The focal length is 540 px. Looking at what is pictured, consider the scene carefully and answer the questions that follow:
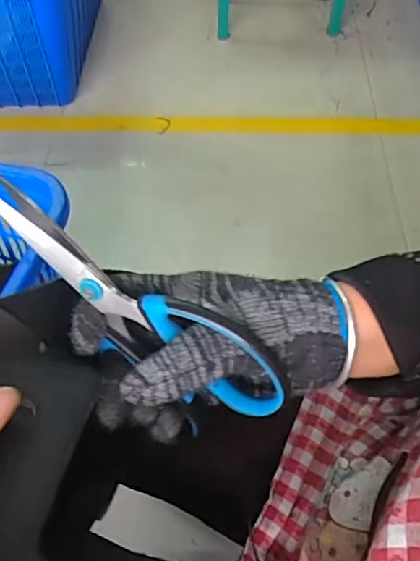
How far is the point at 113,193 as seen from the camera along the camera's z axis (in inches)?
49.27

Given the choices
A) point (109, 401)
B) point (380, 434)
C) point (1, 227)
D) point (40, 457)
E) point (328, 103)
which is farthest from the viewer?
point (328, 103)

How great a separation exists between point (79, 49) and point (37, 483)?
4.647 ft

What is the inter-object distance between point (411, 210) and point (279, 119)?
393 millimetres

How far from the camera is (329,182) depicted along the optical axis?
124.9 cm

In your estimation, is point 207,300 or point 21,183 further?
point 21,183

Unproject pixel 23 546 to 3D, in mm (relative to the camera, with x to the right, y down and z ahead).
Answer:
(-74, 105, 212)

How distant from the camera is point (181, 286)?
0.309 metres

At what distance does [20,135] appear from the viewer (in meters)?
1.370

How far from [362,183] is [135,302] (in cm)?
105.6

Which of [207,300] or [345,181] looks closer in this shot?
[207,300]

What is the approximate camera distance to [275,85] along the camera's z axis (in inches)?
55.81

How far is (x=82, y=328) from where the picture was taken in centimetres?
29.0

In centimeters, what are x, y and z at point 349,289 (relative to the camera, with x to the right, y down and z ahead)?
(7.8, 0.5, 31.5)

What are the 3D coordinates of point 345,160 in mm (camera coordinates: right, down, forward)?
(309, -278, 1272)

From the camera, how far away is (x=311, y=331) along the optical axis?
0.295m

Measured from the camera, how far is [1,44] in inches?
49.39

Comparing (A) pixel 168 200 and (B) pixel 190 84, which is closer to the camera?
(A) pixel 168 200

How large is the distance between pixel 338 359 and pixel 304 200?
37.97 inches

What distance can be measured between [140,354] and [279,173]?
1.020 meters

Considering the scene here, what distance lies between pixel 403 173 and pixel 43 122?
0.903 m

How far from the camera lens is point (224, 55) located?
155.5 cm

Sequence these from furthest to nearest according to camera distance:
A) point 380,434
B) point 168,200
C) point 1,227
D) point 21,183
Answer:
point 168,200 > point 1,227 > point 21,183 > point 380,434
